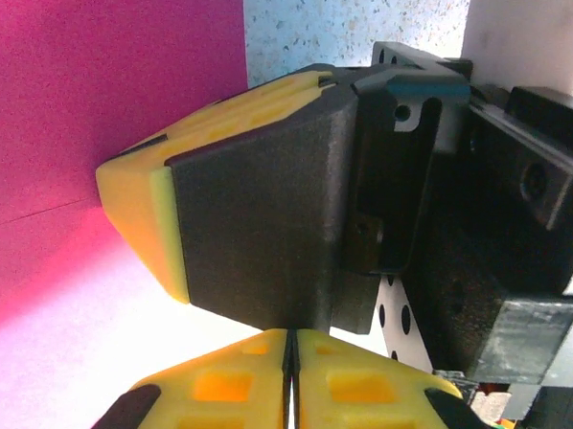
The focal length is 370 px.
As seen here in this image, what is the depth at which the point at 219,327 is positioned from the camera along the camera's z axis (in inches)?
5.90

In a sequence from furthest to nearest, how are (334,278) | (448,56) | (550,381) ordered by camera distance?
(448,56), (334,278), (550,381)

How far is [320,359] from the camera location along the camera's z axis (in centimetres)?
7.2

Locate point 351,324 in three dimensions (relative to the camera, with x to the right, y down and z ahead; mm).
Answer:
(17, 28, 96)

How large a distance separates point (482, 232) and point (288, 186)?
36 millimetres

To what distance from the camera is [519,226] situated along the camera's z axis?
0.06 meters

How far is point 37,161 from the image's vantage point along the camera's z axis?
9.1cm

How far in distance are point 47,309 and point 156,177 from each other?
0.06 meters

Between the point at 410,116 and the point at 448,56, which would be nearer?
the point at 410,116

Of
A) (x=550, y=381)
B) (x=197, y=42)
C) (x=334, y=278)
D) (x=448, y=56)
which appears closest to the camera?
(x=550, y=381)

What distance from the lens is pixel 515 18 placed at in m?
0.08

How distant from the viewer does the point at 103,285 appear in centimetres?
11.1

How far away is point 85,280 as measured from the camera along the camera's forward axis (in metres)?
0.11

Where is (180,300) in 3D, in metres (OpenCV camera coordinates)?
(-0.025, 0.020, 0.087)

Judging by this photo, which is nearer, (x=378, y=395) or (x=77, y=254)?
(x=378, y=395)

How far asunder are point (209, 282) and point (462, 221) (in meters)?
0.05

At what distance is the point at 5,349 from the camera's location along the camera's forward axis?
3.82 inches

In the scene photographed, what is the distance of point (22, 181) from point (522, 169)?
10.6 centimetres

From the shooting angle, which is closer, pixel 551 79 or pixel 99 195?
pixel 551 79

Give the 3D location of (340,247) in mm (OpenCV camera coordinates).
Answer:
(12, 7, 81)

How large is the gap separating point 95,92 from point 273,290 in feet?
0.23

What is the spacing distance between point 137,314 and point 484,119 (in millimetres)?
113

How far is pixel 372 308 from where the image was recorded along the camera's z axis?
0.09 m
